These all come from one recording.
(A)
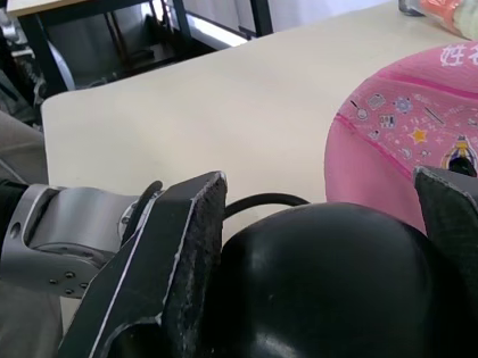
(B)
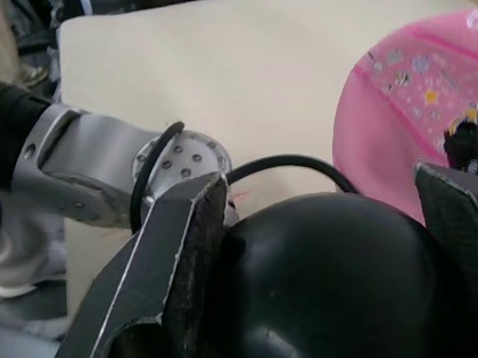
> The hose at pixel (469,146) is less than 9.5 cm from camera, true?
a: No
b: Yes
a
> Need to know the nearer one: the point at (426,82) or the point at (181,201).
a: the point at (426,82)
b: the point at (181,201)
b
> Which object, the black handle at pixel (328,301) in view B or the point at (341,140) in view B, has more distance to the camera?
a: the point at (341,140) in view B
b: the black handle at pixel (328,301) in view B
a
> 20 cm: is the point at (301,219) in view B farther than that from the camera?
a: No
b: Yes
a
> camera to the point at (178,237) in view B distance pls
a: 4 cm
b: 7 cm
b
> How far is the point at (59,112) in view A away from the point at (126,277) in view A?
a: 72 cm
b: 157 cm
a
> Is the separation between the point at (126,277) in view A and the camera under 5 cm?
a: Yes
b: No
b
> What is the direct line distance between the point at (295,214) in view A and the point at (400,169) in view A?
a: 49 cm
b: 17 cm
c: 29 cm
b
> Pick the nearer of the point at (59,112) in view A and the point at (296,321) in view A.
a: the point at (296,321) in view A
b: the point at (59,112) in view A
a
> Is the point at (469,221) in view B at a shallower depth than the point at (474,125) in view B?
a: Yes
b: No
a
